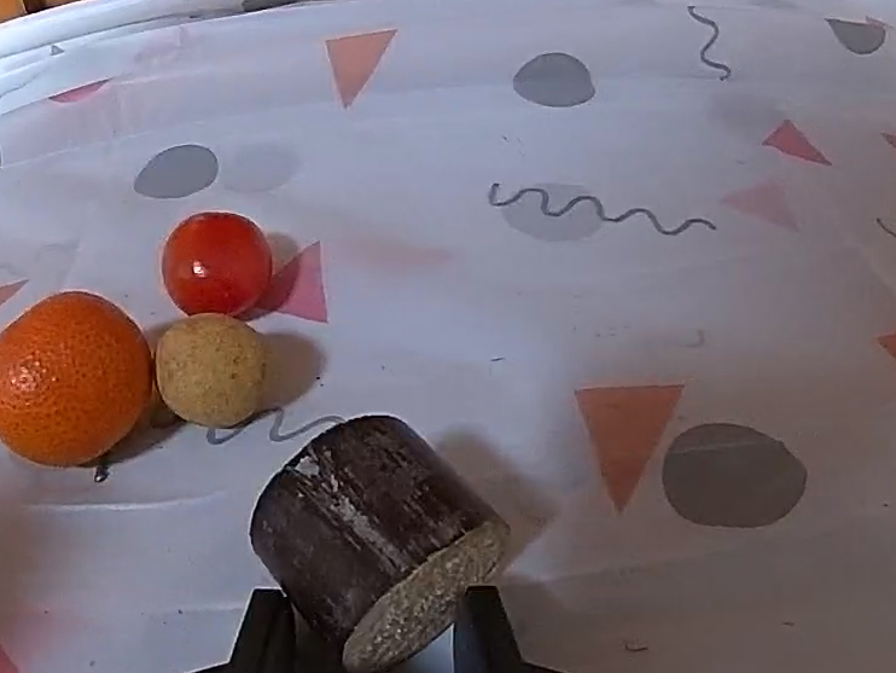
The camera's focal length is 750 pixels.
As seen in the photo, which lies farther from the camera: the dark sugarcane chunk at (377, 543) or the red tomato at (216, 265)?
red tomato
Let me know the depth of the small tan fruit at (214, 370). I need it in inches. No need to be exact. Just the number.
6
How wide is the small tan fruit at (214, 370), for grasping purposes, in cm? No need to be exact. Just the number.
2
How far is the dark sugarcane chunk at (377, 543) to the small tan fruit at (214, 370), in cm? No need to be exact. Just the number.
6
